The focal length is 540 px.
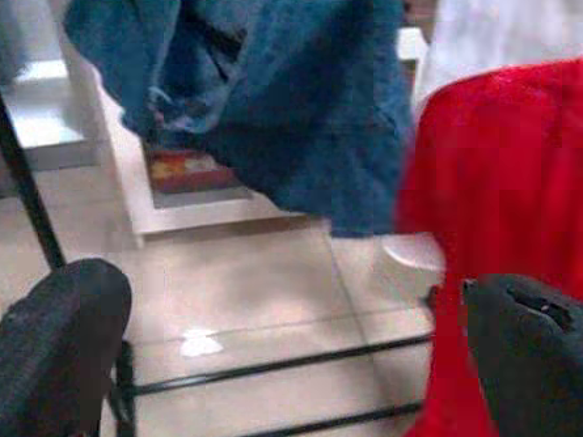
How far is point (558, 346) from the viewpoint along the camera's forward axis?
7.5 cm

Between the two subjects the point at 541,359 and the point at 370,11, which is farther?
the point at 370,11

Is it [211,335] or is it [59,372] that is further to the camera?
[211,335]

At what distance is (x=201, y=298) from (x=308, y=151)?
2.026 ft

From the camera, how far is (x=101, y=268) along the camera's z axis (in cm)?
8.9

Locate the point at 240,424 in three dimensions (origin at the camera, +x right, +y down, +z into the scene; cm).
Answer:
(-8.6, 34.9, 88.1)

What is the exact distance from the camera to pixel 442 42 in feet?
2.16

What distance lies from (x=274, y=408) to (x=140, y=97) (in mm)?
573

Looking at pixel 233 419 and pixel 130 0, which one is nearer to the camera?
pixel 130 0

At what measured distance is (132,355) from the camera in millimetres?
988

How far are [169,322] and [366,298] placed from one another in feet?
1.33

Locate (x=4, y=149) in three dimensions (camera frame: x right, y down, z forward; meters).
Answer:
(-0.301, -0.072, 0.547)

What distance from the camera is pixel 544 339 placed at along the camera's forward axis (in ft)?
0.26

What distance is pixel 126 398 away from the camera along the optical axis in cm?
90.8

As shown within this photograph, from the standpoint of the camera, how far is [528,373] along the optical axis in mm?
81

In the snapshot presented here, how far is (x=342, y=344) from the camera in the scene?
1.02m

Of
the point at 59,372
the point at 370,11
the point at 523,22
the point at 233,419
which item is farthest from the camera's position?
the point at 233,419

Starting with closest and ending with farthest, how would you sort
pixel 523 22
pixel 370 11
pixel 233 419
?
pixel 370 11, pixel 523 22, pixel 233 419

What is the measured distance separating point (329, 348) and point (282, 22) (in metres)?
0.72

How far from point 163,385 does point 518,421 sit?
93.0 centimetres

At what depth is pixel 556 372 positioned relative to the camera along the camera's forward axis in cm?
7.5

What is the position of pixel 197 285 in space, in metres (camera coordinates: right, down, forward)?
(-0.202, 0.145, 1.129)
